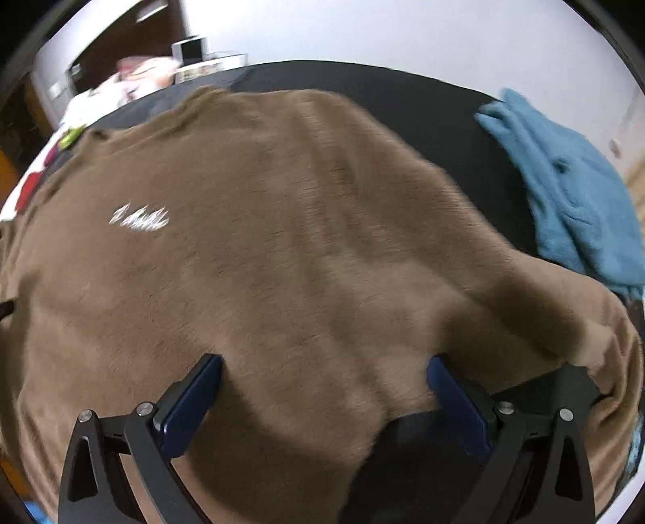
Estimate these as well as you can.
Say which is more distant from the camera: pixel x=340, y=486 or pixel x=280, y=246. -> Pixel x=280, y=246
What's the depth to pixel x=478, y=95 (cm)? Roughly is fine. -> 29 centimeters
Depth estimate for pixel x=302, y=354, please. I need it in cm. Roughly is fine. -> 11 centimeters
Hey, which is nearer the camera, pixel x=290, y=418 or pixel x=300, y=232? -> Pixel x=290, y=418
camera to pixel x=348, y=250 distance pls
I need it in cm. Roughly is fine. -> 13 centimeters
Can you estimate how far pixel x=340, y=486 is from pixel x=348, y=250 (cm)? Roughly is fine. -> 12 centimeters
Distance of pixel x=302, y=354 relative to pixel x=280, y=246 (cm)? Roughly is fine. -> 6 centimeters
